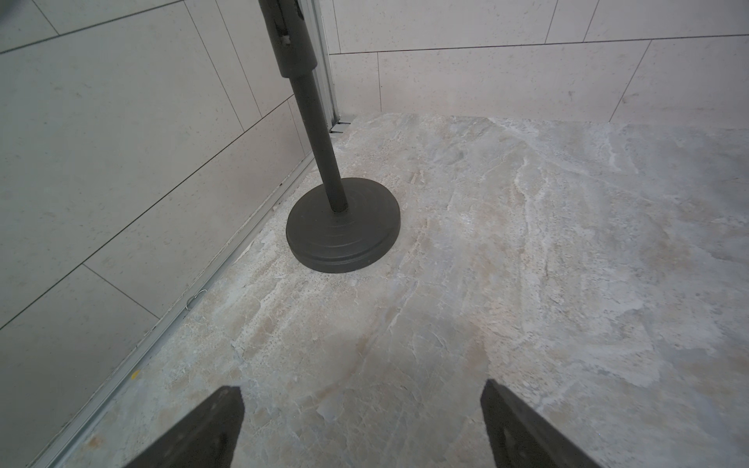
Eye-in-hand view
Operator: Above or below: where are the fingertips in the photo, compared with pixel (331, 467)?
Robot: above
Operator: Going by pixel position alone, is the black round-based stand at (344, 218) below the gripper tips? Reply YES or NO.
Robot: NO
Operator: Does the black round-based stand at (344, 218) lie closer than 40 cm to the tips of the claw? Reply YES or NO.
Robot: YES
